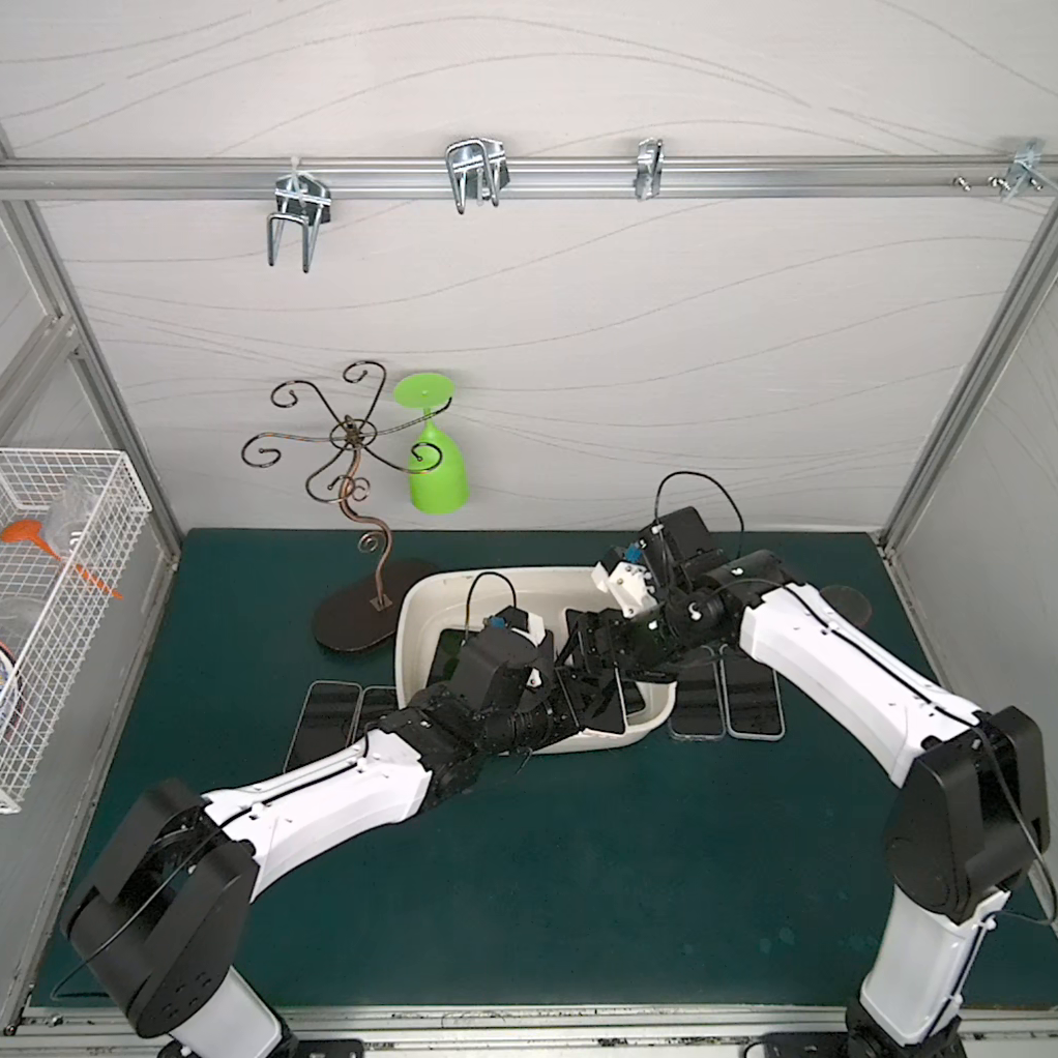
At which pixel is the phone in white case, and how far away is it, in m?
(702, 717), 1.013 m
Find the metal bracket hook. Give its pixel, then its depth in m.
(1027, 157), 0.781 m
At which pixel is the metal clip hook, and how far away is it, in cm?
(478, 167), 78.3 cm
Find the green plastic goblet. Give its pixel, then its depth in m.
(439, 477), 1.012 m
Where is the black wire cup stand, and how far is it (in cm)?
(359, 432), 91.7 cm
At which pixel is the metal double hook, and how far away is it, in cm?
(297, 195), 79.9 cm
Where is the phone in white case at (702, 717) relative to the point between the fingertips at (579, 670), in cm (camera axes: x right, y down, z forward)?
17.8, 7.5, 14.0
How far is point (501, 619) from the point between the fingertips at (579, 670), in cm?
13.2
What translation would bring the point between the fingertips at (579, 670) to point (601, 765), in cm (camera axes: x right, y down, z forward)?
4.0, 13.3, 11.3
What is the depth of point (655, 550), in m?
0.726
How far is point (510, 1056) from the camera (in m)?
0.769
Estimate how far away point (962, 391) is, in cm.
104.9
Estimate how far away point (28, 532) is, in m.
0.789
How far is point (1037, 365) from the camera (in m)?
0.949
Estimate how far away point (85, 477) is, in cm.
80.4
